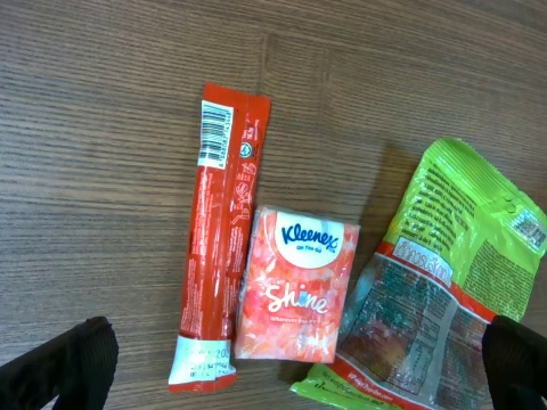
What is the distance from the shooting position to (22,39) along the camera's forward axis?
166 millimetres

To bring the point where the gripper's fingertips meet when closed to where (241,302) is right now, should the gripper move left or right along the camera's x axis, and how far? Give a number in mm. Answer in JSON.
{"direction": "left", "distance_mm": 22}

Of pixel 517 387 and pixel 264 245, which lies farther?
pixel 264 245

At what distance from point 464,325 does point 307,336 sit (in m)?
0.12

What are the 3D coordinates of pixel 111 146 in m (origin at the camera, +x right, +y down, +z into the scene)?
(-0.076, -0.028, 0.179)

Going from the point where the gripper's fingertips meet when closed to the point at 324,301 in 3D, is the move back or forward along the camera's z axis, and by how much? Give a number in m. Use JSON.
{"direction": "forward", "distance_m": 0.089}

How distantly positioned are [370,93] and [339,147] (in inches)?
1.53

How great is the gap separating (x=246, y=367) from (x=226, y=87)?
0.495 feet

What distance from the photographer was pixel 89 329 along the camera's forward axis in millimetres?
88

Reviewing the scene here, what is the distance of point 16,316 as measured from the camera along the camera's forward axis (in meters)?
0.17

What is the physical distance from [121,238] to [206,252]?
0.04 m

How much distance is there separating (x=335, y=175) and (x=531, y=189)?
0.17m

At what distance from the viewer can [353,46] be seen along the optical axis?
0.695ft

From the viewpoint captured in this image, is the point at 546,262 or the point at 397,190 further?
the point at 546,262

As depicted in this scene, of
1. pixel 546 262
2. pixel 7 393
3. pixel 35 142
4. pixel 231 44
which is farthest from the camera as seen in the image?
pixel 546 262

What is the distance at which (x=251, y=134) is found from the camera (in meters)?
0.19

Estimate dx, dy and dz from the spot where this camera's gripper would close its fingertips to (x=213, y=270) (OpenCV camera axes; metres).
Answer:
(-0.035, -0.002, 0.089)

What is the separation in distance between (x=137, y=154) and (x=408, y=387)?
0.19 metres

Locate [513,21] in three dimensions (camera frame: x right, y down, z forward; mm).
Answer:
(169, -130, 246)

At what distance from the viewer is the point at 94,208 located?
0.18 metres

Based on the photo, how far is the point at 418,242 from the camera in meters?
0.20

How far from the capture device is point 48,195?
0.17m

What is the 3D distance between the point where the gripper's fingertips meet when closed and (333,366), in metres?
0.12

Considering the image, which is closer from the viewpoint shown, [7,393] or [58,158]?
[7,393]

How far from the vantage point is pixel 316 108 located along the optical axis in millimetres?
208

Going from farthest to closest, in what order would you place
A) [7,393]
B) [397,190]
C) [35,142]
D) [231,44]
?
[397,190] → [231,44] → [35,142] → [7,393]

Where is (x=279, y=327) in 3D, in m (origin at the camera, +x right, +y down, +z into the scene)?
(0.003, 0.060, 0.180)
